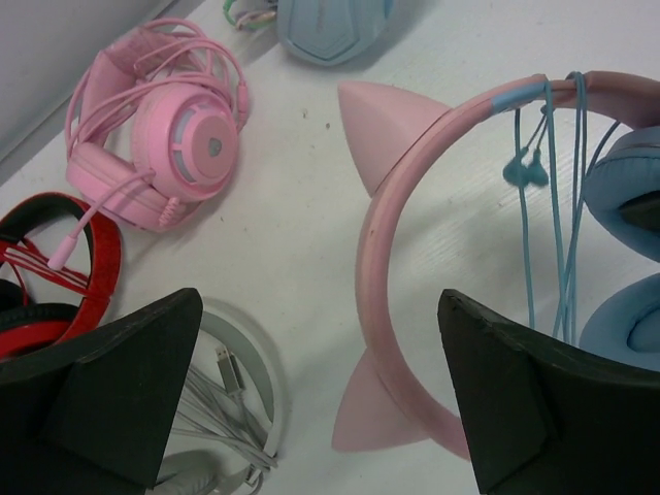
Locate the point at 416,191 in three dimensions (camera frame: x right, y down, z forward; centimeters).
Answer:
(7.4, -5.5, 36.1)

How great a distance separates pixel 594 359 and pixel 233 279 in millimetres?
351

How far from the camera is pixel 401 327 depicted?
1.163 ft

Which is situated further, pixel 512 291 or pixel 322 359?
pixel 322 359

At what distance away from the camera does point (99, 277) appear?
38.4 centimetres

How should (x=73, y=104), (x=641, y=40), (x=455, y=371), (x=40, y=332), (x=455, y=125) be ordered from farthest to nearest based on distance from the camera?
(x=73, y=104)
(x=40, y=332)
(x=641, y=40)
(x=455, y=125)
(x=455, y=371)

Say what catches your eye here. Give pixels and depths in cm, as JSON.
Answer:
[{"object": "pink headband", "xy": [373, 237], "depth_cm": 15.8}]

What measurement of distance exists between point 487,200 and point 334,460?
0.267 metres

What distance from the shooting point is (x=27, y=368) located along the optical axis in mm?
77

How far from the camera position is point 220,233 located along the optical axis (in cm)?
40.4

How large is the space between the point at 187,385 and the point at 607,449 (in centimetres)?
38.9

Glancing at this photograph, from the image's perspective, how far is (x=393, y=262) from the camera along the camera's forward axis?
361 mm

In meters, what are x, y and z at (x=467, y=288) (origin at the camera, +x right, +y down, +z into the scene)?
(0.115, 0.030, 0.344)

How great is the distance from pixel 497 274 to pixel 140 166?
0.306 m

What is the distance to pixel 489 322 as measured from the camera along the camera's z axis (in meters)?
0.105

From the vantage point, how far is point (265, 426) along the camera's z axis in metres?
0.375

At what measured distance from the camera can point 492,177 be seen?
34.6cm

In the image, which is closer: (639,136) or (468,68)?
(639,136)
